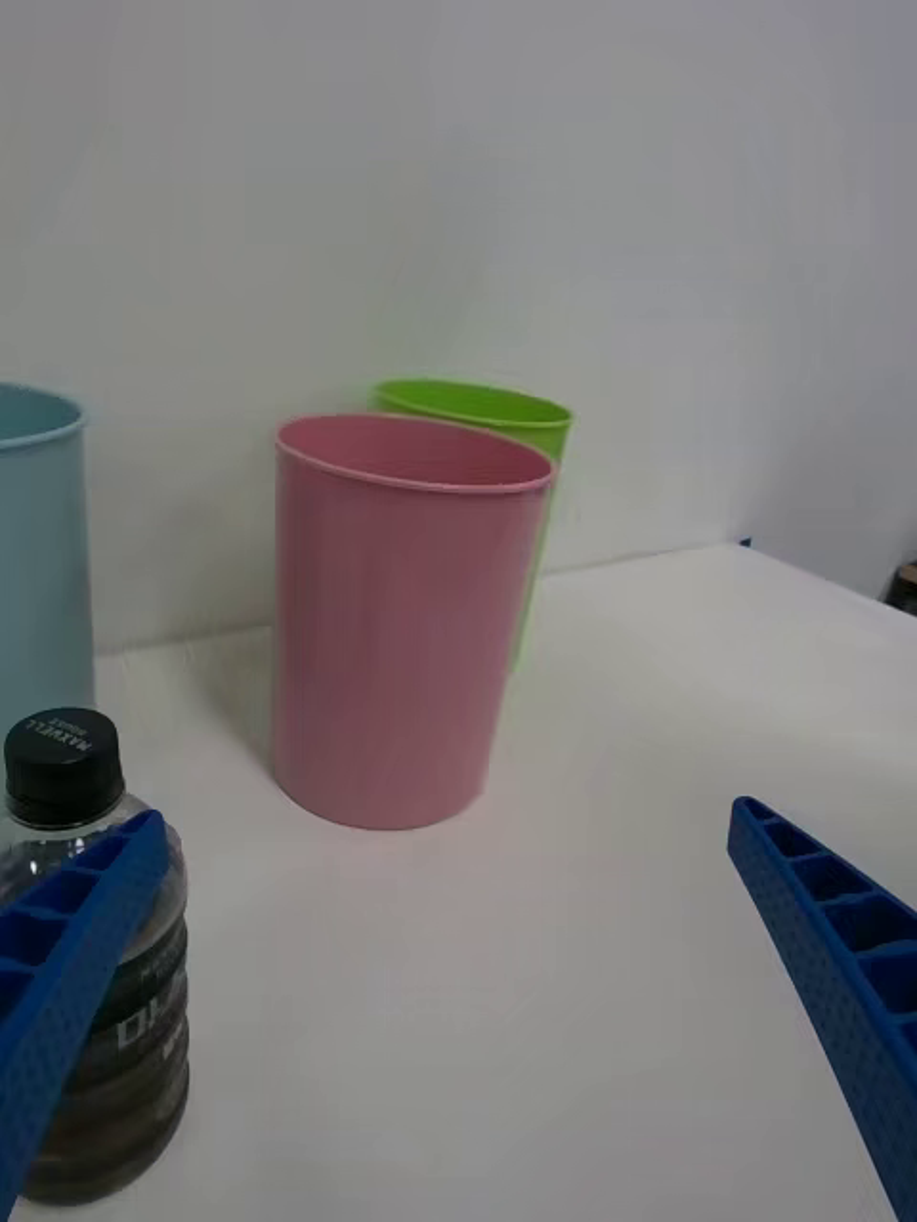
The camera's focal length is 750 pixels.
Question: Longest visible extent of the pink bin in centimetres? Answer in JSON.
Answer: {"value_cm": 26.5}

Question: Of the two, the pink bin and the bottle at pixel (128, 1089), which is closest to the camera? Answer in JSON.
Answer: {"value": "bottle"}

Question: The pink bin — how wide is it in reality in centimetres? Answer in JSON.
Answer: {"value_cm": 13.7}

